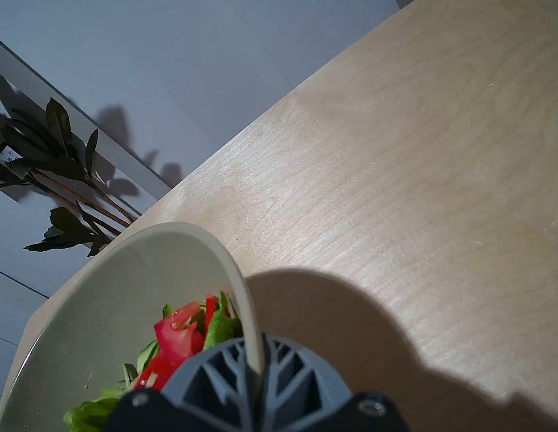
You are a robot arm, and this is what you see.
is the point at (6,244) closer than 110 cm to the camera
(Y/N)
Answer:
N
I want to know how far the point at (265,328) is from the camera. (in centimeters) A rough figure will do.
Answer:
~21 cm
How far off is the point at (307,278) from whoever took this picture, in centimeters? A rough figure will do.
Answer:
~21 cm
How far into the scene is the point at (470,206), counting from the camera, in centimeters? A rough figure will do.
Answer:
~18 cm
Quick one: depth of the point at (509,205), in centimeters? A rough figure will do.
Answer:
~16 cm
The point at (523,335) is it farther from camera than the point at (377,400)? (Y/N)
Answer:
Y
